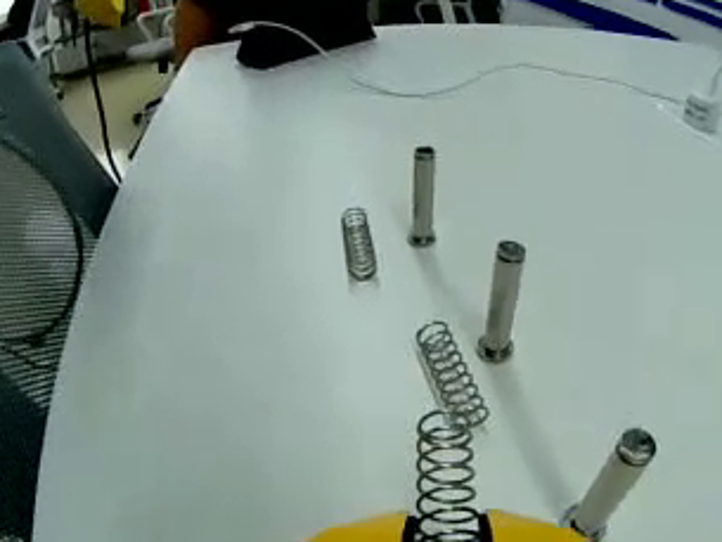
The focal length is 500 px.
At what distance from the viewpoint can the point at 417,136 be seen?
0.418 m

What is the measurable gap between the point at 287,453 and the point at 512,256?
117 mm

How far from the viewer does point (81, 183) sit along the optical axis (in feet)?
1.172

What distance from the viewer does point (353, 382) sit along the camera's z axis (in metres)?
0.214

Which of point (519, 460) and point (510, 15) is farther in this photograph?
point (510, 15)

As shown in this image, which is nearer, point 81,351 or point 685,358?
point 685,358

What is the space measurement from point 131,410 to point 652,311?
26.6 centimetres

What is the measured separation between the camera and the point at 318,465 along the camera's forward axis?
18.2 centimetres

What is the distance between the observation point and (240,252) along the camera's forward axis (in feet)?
0.966

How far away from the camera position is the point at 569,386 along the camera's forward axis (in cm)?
20.3

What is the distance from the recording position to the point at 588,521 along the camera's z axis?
140 mm

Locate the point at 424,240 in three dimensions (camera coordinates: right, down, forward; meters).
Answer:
(0.037, -0.018, 0.291)

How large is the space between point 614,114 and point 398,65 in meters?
0.277

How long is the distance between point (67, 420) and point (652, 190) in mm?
413

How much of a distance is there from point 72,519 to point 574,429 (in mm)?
212

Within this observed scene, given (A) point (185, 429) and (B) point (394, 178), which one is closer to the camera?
(A) point (185, 429)

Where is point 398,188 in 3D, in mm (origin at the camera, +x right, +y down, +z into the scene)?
(26, -58, 346)

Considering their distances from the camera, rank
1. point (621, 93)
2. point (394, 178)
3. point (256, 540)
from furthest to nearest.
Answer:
point (621, 93) > point (394, 178) > point (256, 540)

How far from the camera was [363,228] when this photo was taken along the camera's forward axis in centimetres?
29.0

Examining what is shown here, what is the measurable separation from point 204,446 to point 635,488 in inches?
6.82

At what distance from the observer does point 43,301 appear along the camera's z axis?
297 millimetres

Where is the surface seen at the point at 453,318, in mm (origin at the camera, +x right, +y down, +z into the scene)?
(45, 23, 242)

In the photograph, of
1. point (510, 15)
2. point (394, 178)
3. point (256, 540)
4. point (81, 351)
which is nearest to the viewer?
point (256, 540)
